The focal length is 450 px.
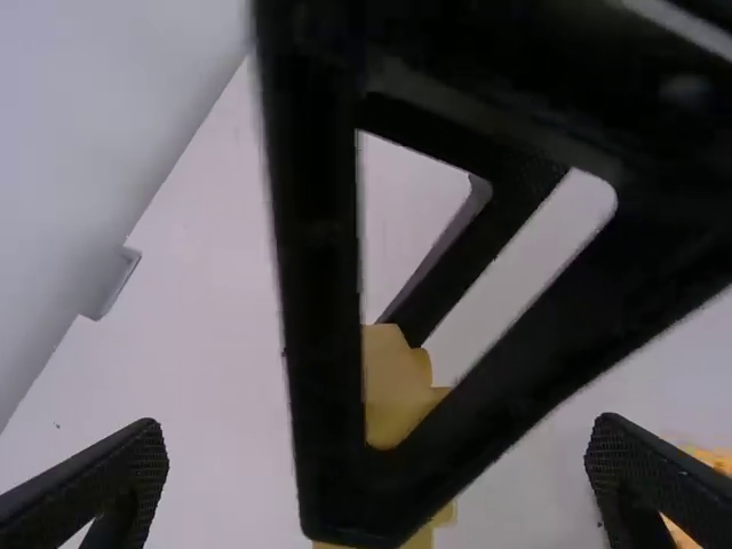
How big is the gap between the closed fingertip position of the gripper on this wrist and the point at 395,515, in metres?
0.036

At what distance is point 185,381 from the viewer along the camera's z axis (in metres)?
0.311

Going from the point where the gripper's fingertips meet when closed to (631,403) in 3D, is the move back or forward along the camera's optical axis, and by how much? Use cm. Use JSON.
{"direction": "forward", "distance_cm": 12.7}

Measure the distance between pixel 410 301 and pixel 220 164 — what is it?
0.356 meters

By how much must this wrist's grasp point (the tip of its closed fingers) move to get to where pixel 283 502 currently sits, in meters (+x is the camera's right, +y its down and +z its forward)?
(-0.054, 0.094, 0.159)

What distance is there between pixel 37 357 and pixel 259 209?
232mm

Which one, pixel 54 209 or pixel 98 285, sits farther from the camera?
pixel 98 285

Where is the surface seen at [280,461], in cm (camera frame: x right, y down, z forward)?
(-5.7, 10.9, 26.5)

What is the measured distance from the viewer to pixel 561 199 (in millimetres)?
280

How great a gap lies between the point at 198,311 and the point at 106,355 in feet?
0.278

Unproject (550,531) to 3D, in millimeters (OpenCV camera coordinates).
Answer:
(83, 120, 209)

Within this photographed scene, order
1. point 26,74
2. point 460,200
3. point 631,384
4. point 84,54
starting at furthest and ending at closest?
1. point 84,54
2. point 26,74
3. point 460,200
4. point 631,384

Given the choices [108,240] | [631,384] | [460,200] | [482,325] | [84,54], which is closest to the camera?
[631,384]

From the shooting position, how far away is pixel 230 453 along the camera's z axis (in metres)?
0.277

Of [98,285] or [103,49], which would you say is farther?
[98,285]

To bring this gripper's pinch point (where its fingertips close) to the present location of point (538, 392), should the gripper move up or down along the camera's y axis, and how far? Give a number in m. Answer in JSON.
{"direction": "up", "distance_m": 0.020}

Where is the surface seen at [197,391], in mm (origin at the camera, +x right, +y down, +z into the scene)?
(-122, 77, 304)

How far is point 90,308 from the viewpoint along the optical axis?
15.08 inches

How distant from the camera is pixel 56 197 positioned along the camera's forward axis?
1.191 ft

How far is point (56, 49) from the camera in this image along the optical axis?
0.340 metres

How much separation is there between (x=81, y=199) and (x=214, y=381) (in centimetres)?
21.3

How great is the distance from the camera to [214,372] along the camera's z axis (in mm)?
306

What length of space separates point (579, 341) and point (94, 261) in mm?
448

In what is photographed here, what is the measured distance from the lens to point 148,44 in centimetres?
39.7

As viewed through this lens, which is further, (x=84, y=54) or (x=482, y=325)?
(x=84, y=54)

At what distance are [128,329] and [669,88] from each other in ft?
1.264

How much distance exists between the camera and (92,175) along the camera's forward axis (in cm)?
38.3
